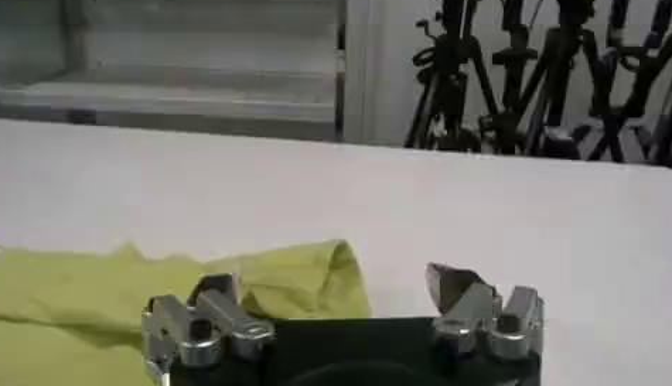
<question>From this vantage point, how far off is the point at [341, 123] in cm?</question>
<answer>95.9 centimeters</answer>
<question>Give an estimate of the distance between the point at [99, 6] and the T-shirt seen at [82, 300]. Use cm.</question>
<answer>141.1 centimeters</answer>
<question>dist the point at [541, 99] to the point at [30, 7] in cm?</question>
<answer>139.3 centimeters</answer>
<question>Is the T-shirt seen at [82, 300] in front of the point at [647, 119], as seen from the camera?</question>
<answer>yes</answer>
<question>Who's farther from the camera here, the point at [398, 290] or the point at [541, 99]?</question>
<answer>the point at [541, 99]</answer>
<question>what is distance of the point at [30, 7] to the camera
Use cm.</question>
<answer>127.8 centimeters</answer>
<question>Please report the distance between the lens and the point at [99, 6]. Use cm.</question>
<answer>141.5 centimeters</answer>
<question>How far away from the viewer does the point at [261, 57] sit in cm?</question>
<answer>139.3 centimeters</answer>
